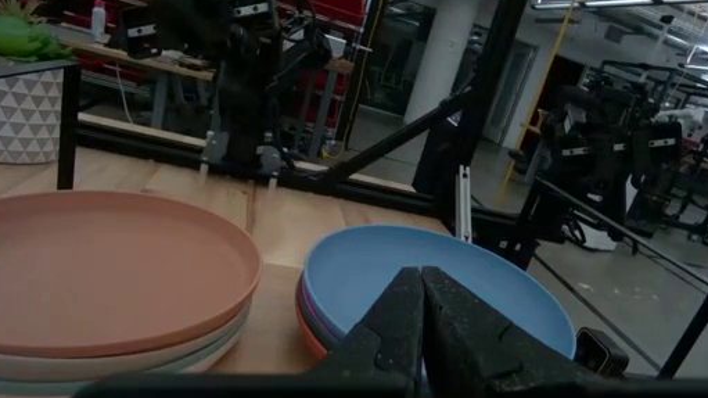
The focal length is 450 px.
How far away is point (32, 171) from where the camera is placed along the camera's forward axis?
587 millimetres

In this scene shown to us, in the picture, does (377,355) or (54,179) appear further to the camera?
(54,179)

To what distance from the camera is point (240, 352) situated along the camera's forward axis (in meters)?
0.30

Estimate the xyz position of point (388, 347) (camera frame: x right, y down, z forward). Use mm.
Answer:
(5, 22, 66)

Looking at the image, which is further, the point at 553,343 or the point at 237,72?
the point at 237,72

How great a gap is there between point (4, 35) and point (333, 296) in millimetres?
519

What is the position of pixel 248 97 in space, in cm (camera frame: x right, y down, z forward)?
(-15.6, -15.1, 69.0)

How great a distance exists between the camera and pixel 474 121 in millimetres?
813

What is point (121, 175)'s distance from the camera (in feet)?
2.12

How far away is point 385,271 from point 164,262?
0.583 feet

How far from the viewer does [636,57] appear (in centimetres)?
454.7

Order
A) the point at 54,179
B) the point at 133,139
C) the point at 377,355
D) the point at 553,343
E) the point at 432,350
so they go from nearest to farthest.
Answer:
the point at 377,355, the point at 432,350, the point at 553,343, the point at 54,179, the point at 133,139

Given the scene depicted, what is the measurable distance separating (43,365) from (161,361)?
0.05m

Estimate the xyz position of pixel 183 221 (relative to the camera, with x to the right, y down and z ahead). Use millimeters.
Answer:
(-138, 18, 374)

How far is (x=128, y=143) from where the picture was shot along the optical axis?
2.428 ft

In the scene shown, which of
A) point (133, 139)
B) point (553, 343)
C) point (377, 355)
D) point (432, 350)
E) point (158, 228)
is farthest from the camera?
point (133, 139)

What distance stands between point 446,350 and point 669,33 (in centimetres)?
559.9

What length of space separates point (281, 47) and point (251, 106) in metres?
0.10

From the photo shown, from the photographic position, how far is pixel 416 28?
462.9 cm

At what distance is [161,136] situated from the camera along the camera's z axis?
830 millimetres

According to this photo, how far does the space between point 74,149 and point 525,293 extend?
384 mm

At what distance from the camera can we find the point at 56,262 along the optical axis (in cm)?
32.2

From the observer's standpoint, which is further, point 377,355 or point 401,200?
point 401,200
